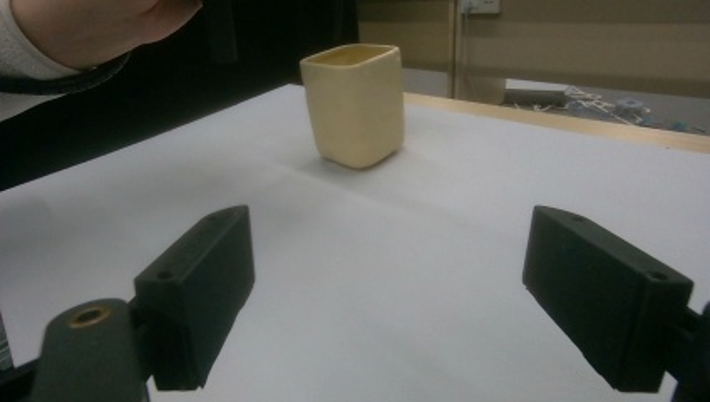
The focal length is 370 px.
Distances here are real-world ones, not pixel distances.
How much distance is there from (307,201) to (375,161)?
0.286 feet

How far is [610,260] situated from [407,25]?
187.8 centimetres

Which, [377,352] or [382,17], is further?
[382,17]

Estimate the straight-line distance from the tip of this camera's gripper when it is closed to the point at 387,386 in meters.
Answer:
0.126

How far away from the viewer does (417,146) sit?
16.54 inches

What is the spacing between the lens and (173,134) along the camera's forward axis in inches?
22.47

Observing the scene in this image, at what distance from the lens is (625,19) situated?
1267 millimetres

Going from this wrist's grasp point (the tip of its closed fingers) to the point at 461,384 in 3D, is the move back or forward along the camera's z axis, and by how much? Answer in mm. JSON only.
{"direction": "forward", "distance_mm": 78}

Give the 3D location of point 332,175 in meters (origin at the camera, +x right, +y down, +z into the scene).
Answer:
(-0.024, -0.027, 0.393)

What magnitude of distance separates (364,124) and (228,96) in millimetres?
407

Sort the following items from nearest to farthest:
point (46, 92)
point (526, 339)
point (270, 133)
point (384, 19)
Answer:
point (526, 339)
point (46, 92)
point (270, 133)
point (384, 19)

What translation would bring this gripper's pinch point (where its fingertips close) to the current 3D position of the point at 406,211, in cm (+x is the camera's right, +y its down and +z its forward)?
(3.6, 0.4, 20.9)

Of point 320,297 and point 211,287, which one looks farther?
point 320,297

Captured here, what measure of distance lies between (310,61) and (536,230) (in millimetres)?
330

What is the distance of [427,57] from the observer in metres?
1.757

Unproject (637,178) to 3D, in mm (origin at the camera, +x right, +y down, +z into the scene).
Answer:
(245, -19, 313)

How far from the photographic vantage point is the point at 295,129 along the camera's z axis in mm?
511

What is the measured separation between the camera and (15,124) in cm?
47.8

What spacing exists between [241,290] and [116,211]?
0.377m

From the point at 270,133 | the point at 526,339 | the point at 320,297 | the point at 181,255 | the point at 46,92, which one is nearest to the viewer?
the point at 181,255

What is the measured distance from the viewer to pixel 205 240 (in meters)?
0.079

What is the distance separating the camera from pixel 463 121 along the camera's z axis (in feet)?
1.513

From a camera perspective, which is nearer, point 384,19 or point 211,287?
point 211,287

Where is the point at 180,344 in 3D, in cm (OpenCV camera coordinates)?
(-3.2, 2.6, 6.6)

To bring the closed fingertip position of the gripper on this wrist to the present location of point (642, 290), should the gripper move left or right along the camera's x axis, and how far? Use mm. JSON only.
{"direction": "right", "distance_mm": 44}

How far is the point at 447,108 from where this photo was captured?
0.571m
